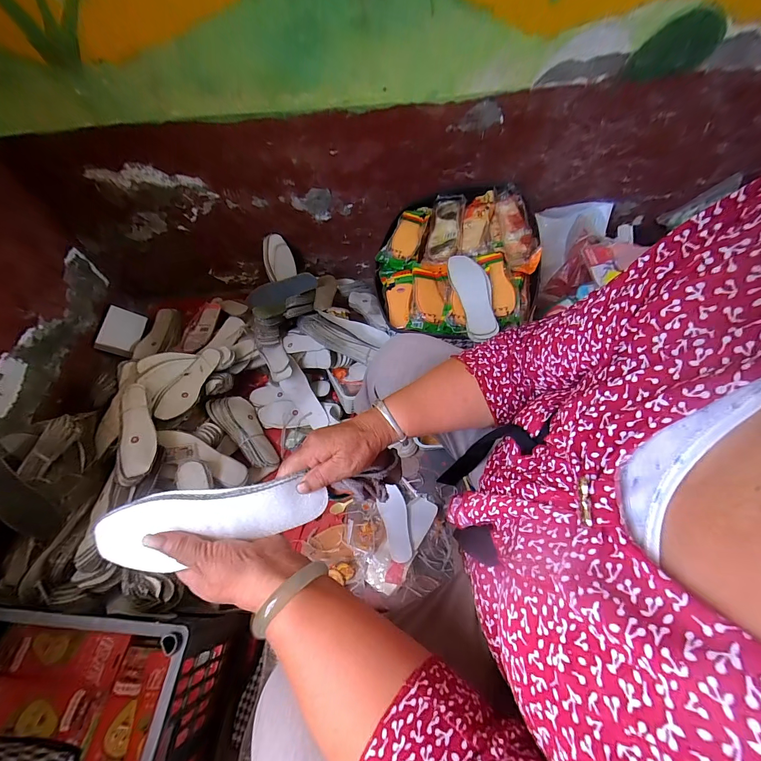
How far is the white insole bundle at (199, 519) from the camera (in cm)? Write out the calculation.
Opposite edges: (98, 553), (302, 478)
Physical size ≈ 21.3 cm
Size in the image = √((302 - 98)² + (553 - 478)²) = 217 px
Focal length ≈ 330 px
Depth = focal length · physical size / size in the image = 330 · 21.3 / 217 = 32.4 cm
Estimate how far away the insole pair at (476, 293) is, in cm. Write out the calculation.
Opposite edges: (459, 255), (487, 339)
Physical size ≈ 18.3 cm
Size in the image = √((487 - 459)² + (339 - 255)²) = 89 px
Depth = focal length · physical size / size in the image = 330 · 18.3 / 89 = 67.9 cm
